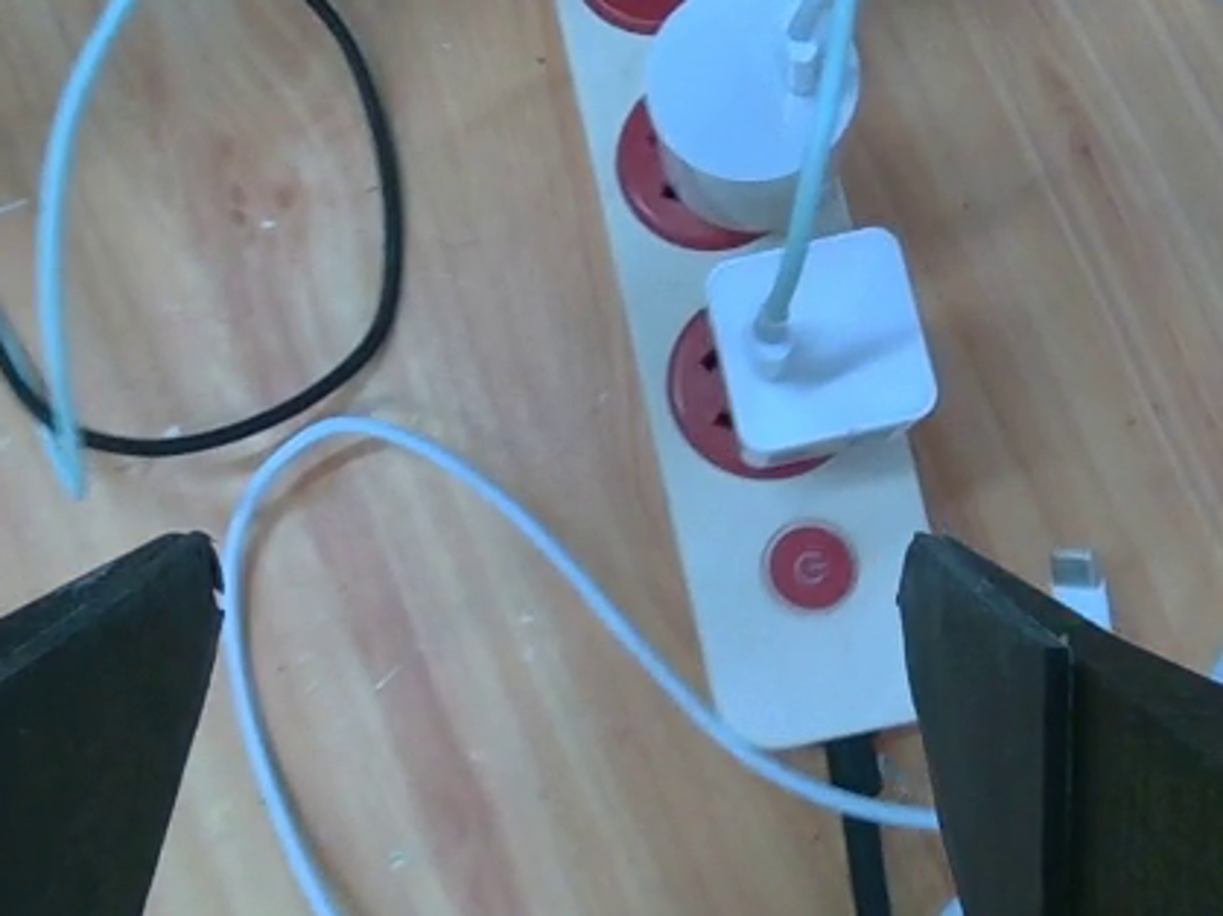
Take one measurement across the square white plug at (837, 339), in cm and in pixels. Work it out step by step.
Actual size ≈ 3.1 cm
Edges: (727, 367), (917, 320)
Size in the image = √((917 - 727)² + (367 - 320)²) = 196 px
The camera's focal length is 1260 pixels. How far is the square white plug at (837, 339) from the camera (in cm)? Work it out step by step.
Depth = focal length · actual size / size in the image = 1260 · 3.1 / 196 = 19.9 cm
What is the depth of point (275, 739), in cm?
26.6
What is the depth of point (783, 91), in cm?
20.2
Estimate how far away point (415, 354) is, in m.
0.27
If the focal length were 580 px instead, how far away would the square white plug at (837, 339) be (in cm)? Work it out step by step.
Depth = focal length · actual size / size in the image = 580 · 3.1 / 196 = 9.2 cm
